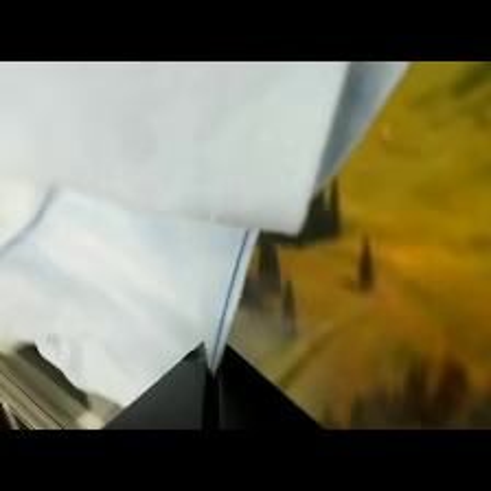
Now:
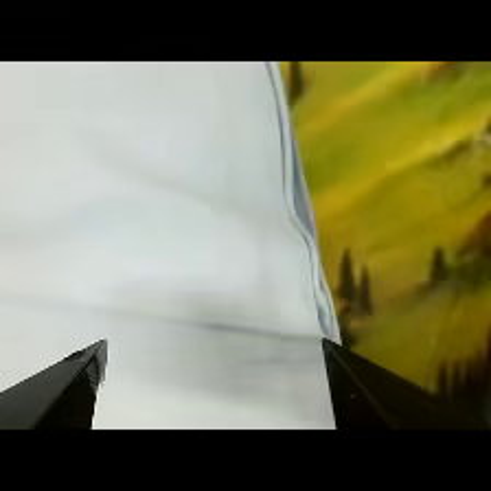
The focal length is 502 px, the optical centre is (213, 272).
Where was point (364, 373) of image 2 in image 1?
on the gripper
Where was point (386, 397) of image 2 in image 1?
on the gripper
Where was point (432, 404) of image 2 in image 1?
on the gripper
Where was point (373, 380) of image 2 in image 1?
on the gripper
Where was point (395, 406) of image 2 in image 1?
on the gripper
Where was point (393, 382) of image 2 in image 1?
on the gripper
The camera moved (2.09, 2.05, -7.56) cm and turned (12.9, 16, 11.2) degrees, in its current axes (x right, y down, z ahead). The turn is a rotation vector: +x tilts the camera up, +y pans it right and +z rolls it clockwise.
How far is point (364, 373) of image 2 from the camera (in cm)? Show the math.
Same point in image 1: it moves with the camera, so can't triangulate
Estimated depth ≈ 15.6 cm
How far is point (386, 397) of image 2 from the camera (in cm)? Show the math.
Same point in image 1: it moves with the camera, so can't triangulate
Estimated depth ≈ 13.8 cm
